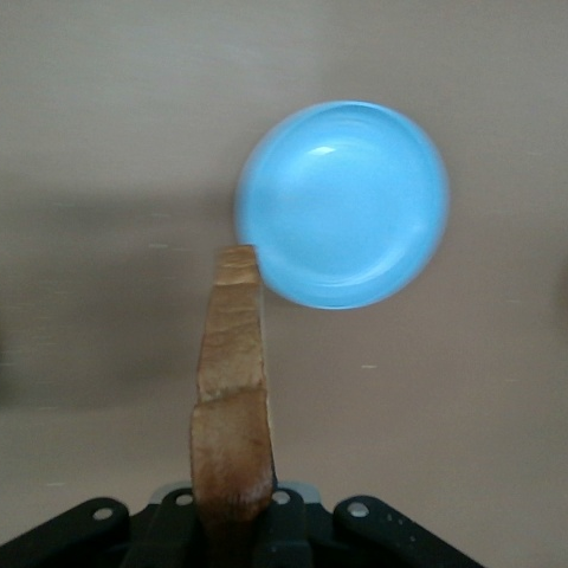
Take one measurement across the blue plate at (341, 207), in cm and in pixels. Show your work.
Physical size ≈ 19.8 cm
Edge pixels: (341, 102), (341, 308)
Apparent size = 308 - 102 = 206 px
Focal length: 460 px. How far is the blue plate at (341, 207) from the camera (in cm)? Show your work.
Distance from the camera = focal length · physical size / apparent size = 460 · 19.8 / 206 = 44.2 cm
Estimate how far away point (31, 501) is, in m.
0.516
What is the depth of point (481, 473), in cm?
61.3
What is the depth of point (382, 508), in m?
0.110
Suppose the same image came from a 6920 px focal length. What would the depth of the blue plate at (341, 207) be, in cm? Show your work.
Distance from the camera = focal length · physical size / apparent size = 6920 · 19.8 / 206 = 665.1 cm
